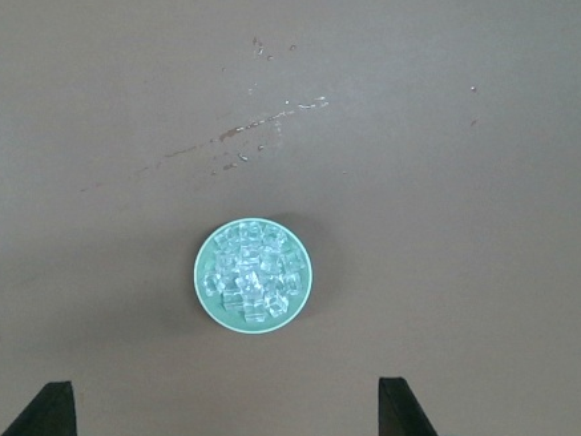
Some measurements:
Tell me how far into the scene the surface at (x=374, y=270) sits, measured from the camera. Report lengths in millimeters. Estimated at 645 mm.
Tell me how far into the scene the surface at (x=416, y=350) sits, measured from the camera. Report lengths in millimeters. Estimated at 661 mm.
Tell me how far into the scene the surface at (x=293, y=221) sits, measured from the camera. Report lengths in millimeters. Estimated at 633 mm.
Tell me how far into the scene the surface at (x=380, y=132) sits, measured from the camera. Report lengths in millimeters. Estimated at 623 mm.
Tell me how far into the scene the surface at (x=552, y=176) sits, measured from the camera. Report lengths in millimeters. Estimated at 638 mm.
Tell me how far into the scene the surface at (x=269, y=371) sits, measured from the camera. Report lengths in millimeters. Estimated at 658 mm.
